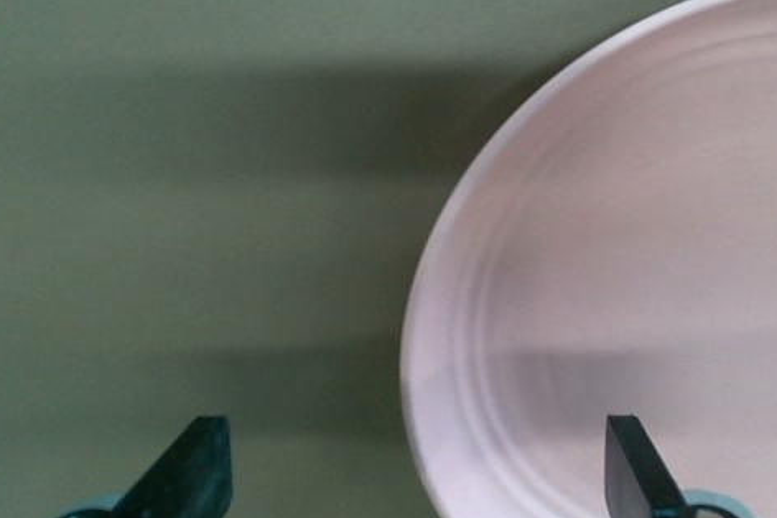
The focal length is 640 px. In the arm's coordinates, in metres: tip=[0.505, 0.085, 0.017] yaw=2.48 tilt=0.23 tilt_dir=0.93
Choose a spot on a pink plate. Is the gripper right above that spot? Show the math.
Pink plate: at (715, 239)
Spot straight below the gripper: (419, 430)
Gap right in the picture ≈ 0.079 m
Gap up in the picture ≈ 0.043 m
Picture right, in the arm's axes = (cos(yaw), sin(yaw)) = (cos(2.48), sin(2.48)) = (-0.789, 0.614)
Picture up, in the arm's axes = (-sin(yaw), cos(yaw)) = (-0.614, -0.789)
Move = gap right × picture right + gap up × picture up = 0.079 × (-0.789, 0.614) + 0.043 × (-0.614, -0.789) = (-0.089, 0.015) m
Goal = tip + move = (0.505, 0.085) + (-0.089, 0.015) = (0.416, 0.100) m
Distance to move = √((-0.089)² + 0.015²) = 0.090 m
Lined up (within 0.02 m)? 0.090 ≥ 0.02, so no
